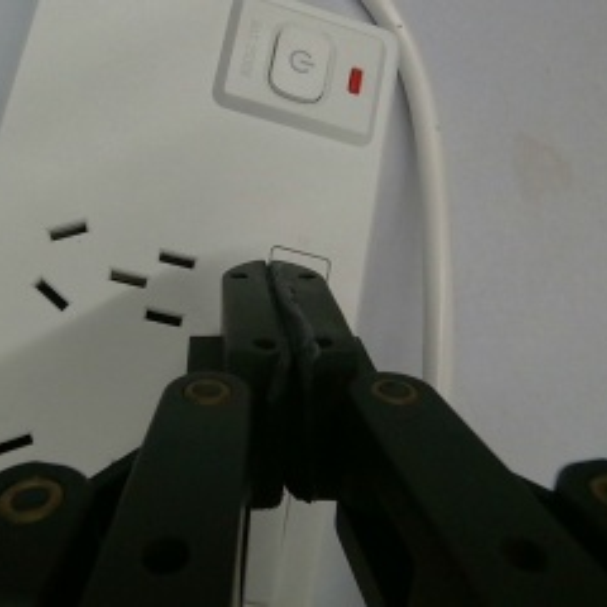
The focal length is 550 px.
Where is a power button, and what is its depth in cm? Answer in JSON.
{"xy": [302, 46], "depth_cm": 12.9}
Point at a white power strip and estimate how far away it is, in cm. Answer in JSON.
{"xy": [188, 155], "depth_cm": 12.3}
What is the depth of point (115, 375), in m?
0.113
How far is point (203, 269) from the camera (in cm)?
12.0
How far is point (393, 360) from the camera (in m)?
0.150
